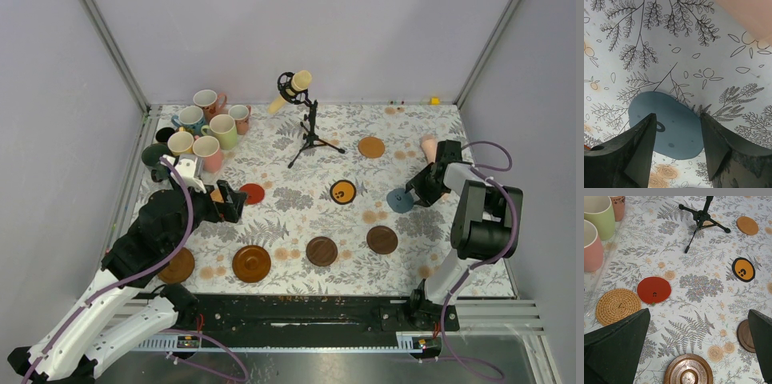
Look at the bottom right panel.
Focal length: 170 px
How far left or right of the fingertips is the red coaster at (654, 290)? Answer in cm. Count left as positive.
11.9
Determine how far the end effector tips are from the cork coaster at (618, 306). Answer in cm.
31.2
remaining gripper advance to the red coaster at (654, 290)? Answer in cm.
20.2
